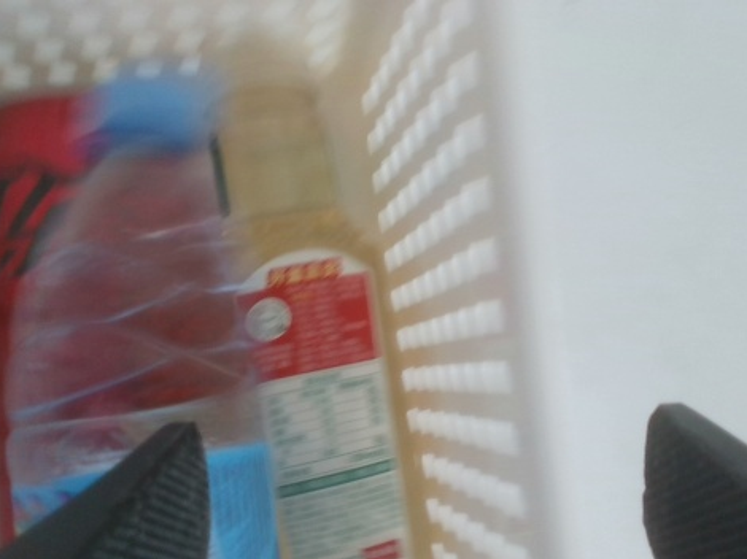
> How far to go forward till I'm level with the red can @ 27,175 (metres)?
About 0.123 metres, forward only.
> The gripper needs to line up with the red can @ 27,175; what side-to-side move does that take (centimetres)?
Around 12.2 centimetres to the left.
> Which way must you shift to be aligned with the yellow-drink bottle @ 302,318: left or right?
Should be left.
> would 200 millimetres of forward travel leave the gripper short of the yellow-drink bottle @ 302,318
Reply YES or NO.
NO
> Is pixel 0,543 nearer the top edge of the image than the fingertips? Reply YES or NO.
NO.
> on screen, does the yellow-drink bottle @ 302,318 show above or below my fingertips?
In the shot, the yellow-drink bottle @ 302,318 is above the fingertips.
